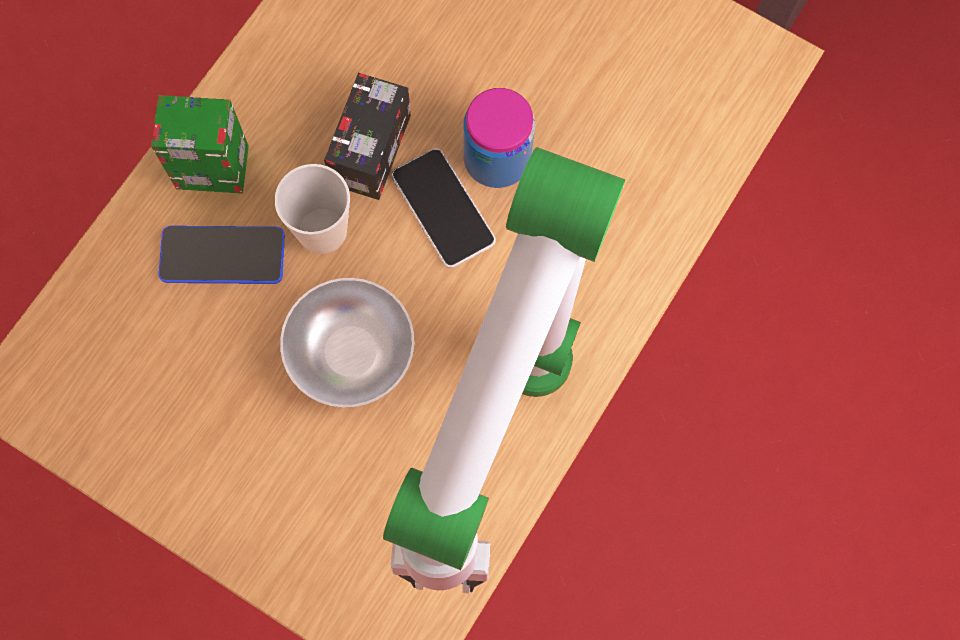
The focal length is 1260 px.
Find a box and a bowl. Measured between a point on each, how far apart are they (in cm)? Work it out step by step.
Box: pixel (369, 134), depth ≈ 152.8 cm
Bowl: pixel (347, 342), depth ≈ 153.5 cm
Difference in the image plane ≈ 25.4 cm
Depth difference = 153.5 − 152.8 = 0.7 cm
Total distance = √(difference in the image plane² + depth difference²) = √(25.4² + 0.7²) = 25.4 cm
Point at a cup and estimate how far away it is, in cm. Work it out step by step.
Position in the image: (314, 206)
Opposite edges: (312, 164), (312, 251)
Size in pixels = 251 − 164 = 87 px
Real size ≈ 10.6 cm
Depth = focal length × real size ÷ size in pixels = 1260 × 10.6 ÷ 87 = 153.5 cm
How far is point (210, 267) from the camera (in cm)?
155.5
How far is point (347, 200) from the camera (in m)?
1.475
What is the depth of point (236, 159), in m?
1.538
